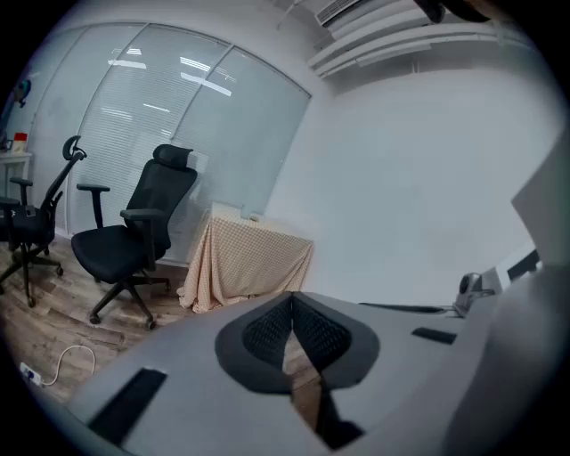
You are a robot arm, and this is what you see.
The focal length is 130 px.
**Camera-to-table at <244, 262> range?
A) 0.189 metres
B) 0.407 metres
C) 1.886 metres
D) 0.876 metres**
D) 0.876 metres

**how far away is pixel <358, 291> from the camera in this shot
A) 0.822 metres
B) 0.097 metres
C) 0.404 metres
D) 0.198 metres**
A) 0.822 metres

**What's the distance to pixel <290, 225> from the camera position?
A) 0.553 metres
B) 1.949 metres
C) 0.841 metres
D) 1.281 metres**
D) 1.281 metres

